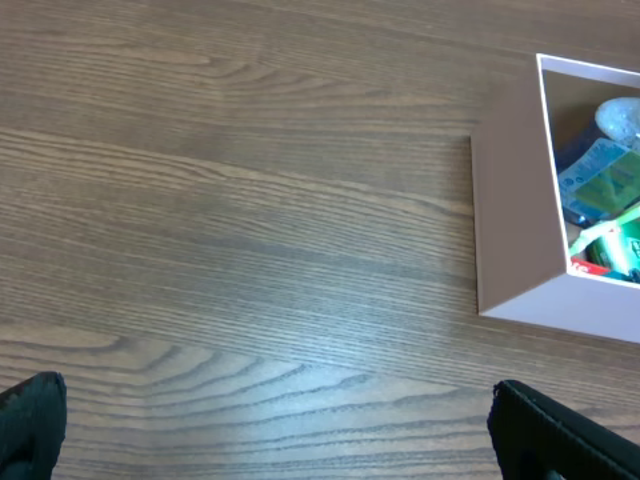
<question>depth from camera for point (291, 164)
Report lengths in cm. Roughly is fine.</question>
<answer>39</answer>
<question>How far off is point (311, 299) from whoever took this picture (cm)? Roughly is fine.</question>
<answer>34</answer>
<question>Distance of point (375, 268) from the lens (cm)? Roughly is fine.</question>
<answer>36</answer>
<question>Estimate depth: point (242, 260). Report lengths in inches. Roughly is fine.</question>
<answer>13</answer>
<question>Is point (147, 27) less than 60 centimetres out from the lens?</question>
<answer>yep</answer>
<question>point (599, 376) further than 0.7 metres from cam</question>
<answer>nope</answer>
